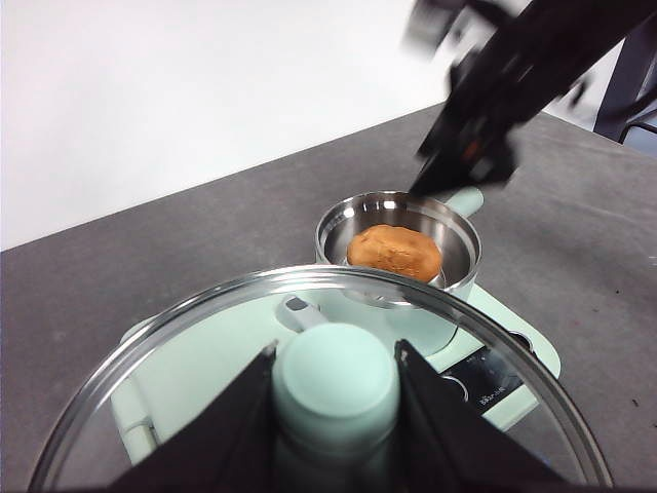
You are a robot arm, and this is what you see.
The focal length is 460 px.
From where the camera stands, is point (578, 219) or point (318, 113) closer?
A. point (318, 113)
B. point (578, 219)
B. point (578, 219)
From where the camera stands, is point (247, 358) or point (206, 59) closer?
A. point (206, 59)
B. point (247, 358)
B. point (247, 358)
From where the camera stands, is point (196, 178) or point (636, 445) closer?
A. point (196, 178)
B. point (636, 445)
B. point (636, 445)
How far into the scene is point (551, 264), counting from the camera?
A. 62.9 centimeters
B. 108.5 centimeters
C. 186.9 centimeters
A. 62.9 centimeters
